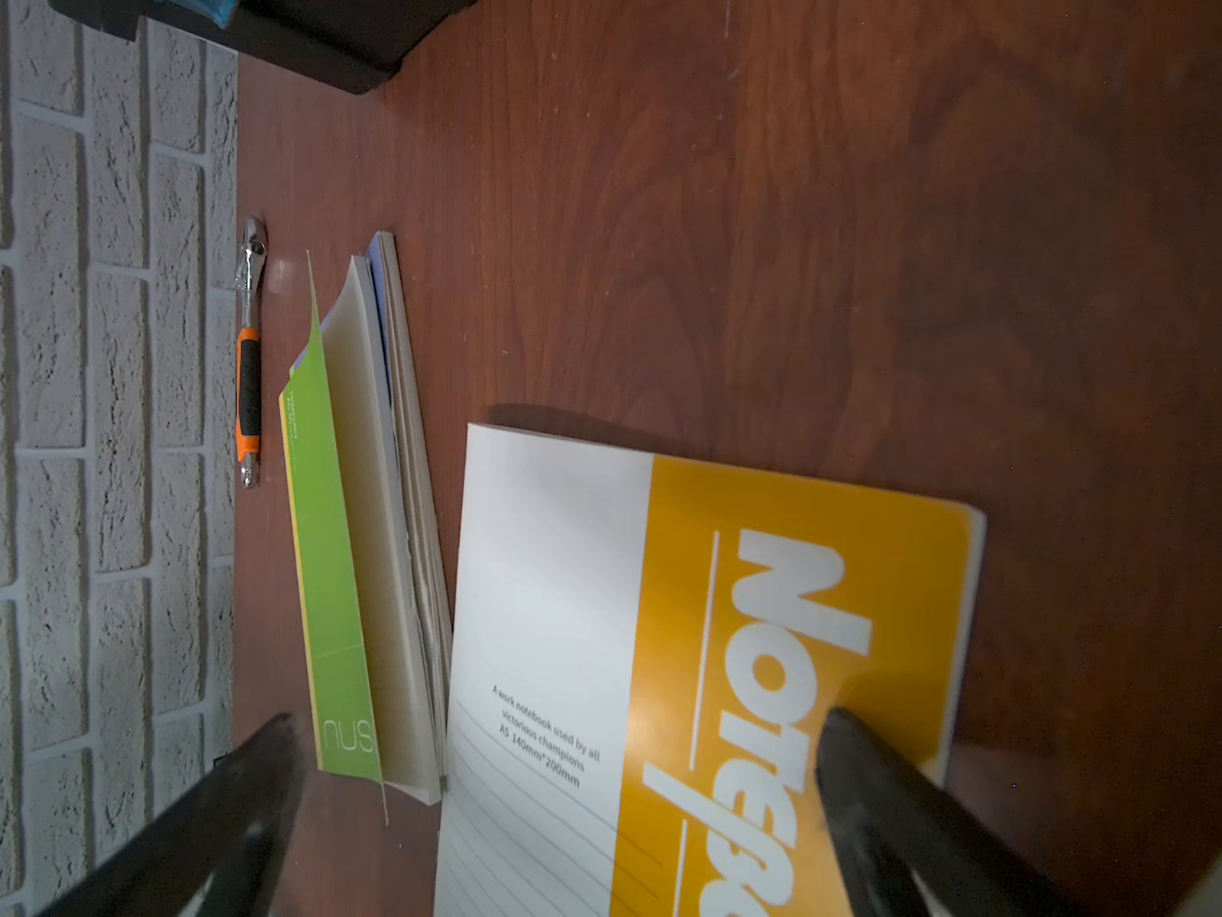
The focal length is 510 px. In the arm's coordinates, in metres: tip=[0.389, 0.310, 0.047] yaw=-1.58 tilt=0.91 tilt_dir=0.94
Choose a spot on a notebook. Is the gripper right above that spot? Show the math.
Notebook: at (683, 603)
Going straight down, the gripper lands at: (683, 685)
Error right in the image ≈ 0.000 m
Error up in the image ≈ 0.018 m
Image right, in the arm's axes = (cos(yaw), sin(yaw)) = (cos(-1.58), sin(-1.58)) = (-0.009, -1.000)
Image up, in the arm's axes = (-sin(yaw), cos(yaw)) = (1.000, -0.009)
Move = error right × image right + error up × image up = 0.000 × (-0.009, -1.000) + 0.018 × (1.000, -0.009) = (0.018, 0.000) m
Target = tip + move = (0.389, 0.310) + (0.018, 0.000) = (0.407, 0.310) m
Distance to move = √(0.018² + 0.000²) = 0.018 m
Lined up (within 0.02 m)? 0.018 < 0.02, so yes
